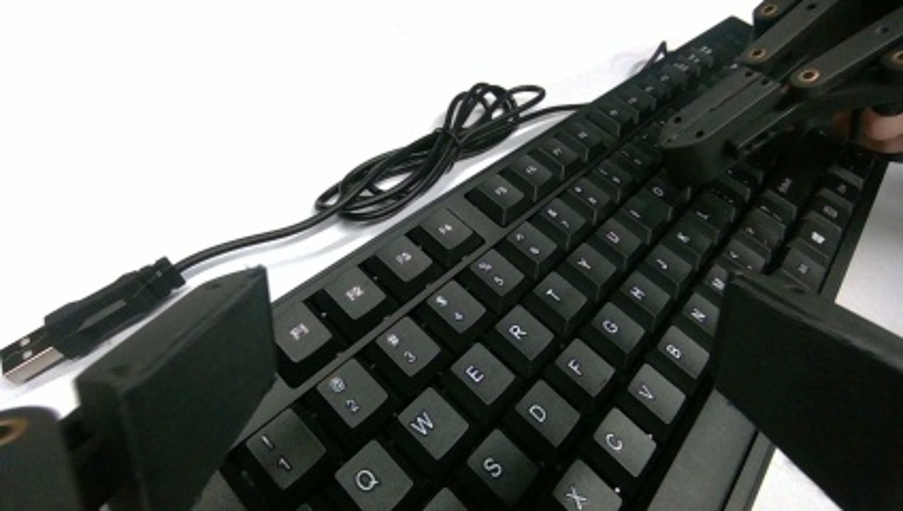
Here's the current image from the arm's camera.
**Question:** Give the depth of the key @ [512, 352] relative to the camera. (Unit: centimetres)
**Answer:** I'd say 13.2 centimetres.

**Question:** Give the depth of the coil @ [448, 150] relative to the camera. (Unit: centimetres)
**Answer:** I'd say 19.5 centimetres.

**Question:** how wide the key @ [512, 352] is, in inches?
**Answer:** My estimate is 0.6 inches.

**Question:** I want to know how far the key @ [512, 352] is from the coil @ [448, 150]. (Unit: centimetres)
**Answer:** 9.7 centimetres or so.

